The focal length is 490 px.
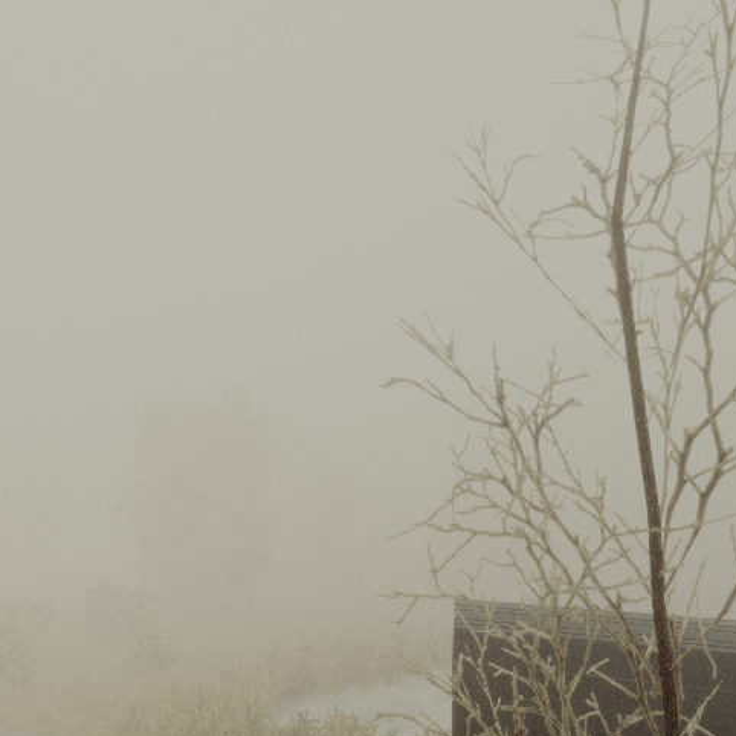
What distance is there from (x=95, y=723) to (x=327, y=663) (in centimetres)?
974

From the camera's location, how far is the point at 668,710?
11.3 feet

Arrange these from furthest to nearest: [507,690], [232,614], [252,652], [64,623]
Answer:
[232,614], [64,623], [252,652], [507,690]

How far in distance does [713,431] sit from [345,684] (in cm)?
2345

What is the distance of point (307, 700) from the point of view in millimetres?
19485

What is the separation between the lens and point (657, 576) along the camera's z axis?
3.55 meters

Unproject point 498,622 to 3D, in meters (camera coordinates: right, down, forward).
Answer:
(2.44, 4.91, 9.05)

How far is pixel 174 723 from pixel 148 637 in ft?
32.0

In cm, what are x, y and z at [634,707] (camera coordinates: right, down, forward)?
(441, 574, 799)

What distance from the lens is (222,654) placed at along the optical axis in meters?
23.1

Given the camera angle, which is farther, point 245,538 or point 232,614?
point 245,538

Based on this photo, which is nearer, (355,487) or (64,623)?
(64,623)

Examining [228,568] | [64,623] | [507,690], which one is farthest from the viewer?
[228,568]

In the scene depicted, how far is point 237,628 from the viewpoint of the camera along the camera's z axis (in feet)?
99.5

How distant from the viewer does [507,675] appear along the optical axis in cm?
839

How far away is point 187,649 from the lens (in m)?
23.1

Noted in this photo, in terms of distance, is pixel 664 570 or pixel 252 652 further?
pixel 252 652
